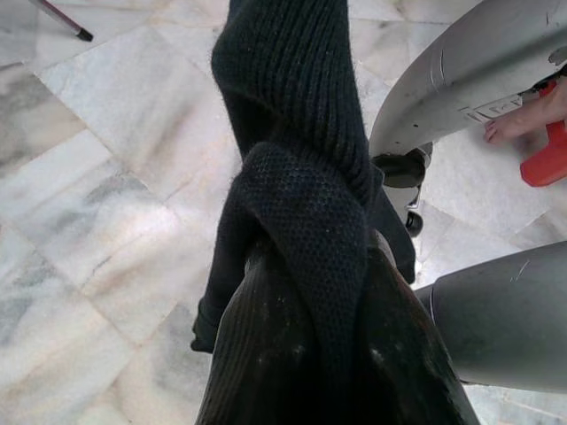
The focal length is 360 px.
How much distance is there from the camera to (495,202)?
0.89 m

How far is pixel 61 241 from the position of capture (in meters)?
0.84

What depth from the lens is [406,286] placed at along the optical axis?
0.204ft

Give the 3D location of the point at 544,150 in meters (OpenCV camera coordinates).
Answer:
(0.631, -0.150, 0.865)

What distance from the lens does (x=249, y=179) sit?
0.07 m

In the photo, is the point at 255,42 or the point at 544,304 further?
the point at 544,304

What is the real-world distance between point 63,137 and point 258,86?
40.96 inches

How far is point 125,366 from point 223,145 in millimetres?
559

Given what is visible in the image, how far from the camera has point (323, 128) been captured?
0.200 feet

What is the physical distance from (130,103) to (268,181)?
1009mm

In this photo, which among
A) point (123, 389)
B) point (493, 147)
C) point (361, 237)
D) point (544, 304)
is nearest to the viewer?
point (361, 237)

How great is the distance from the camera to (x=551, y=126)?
0.84 meters

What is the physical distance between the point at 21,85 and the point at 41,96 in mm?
68

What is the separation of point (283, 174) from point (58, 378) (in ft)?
3.05

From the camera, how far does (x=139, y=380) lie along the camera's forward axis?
0.76 meters

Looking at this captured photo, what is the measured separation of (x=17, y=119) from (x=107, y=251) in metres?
0.45

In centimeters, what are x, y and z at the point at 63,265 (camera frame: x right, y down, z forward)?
(-52.4, 12.4, 82.5)

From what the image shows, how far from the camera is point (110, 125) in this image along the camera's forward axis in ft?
3.02

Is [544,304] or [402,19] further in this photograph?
[402,19]

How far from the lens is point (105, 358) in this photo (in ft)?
2.53

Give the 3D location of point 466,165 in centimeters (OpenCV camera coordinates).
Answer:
(46.5, -12.2, 91.8)

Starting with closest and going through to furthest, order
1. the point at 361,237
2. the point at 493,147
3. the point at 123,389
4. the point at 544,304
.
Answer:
the point at 361,237 < the point at 544,304 < the point at 123,389 < the point at 493,147
